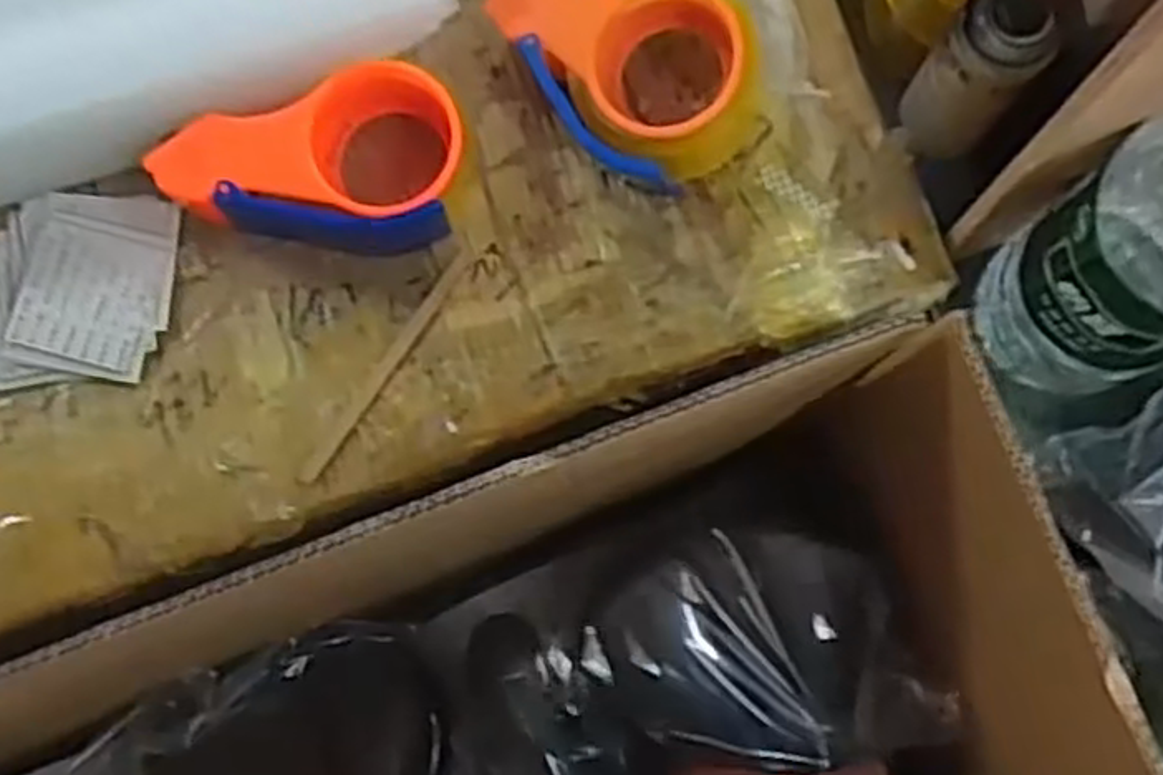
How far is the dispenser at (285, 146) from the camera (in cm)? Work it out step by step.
Endpoints: (142, 156), (446, 216)
True size ≈ 15.8 cm
Apparent size = √((446 − 142)² + (216 − 156)²) = 310 px
Focal length ≈ 1150 px
Depth = focal length × true size ÷ apparent size = 1150 × 15.8 ÷ 310 = 58.6 cm
